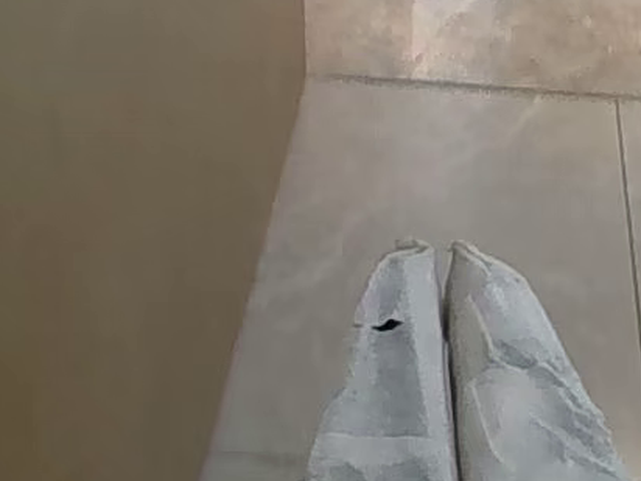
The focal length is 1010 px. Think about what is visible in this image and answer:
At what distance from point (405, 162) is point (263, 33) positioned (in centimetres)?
27.1

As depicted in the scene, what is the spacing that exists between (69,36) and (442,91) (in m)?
0.875

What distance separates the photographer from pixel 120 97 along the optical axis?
0.623m

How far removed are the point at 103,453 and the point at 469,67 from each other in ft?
3.028

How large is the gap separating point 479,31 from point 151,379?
0.917m

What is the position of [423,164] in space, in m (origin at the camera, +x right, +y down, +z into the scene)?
(0.127, -0.091, 1.244)

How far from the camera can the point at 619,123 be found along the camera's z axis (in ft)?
4.273

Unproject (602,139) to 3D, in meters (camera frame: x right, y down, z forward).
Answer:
(0.356, -0.126, 1.280)

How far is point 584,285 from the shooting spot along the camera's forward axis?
1083 millimetres

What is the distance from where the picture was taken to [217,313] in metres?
0.919

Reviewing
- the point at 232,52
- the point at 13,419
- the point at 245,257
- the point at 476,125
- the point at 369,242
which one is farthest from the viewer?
the point at 476,125

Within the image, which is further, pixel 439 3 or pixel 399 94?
pixel 439 3

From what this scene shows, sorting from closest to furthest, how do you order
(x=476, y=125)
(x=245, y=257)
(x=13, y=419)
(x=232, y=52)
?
(x=13, y=419) < (x=232, y=52) < (x=245, y=257) < (x=476, y=125)

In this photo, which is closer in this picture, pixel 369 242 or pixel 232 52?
pixel 232 52

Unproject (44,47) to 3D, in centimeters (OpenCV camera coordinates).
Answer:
(-13.5, -9.4, 50.8)

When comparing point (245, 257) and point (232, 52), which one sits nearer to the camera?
point (232, 52)

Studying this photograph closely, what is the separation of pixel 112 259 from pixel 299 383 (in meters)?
0.397

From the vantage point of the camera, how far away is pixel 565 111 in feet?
4.353

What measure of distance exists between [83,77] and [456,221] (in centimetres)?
67.0

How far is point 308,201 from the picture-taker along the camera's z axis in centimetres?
119.0

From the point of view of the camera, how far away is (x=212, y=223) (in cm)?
88.5

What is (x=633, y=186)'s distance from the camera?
3.969ft

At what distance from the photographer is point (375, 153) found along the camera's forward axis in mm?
1261
